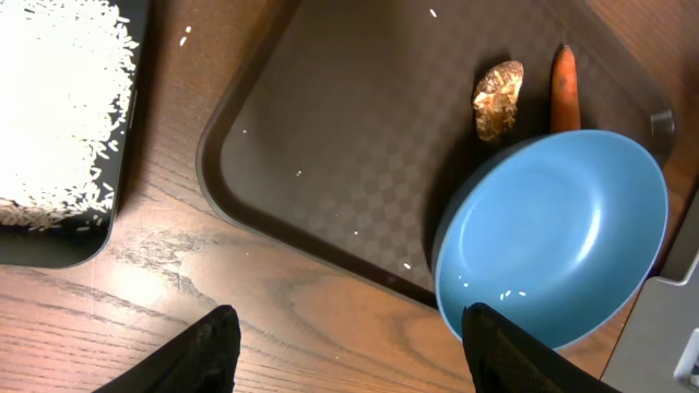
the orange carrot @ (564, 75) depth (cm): 31
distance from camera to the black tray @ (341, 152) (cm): 27
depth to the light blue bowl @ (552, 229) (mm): 334
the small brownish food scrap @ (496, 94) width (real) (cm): 3
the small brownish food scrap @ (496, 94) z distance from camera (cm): 28
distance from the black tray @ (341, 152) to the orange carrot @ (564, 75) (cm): 21
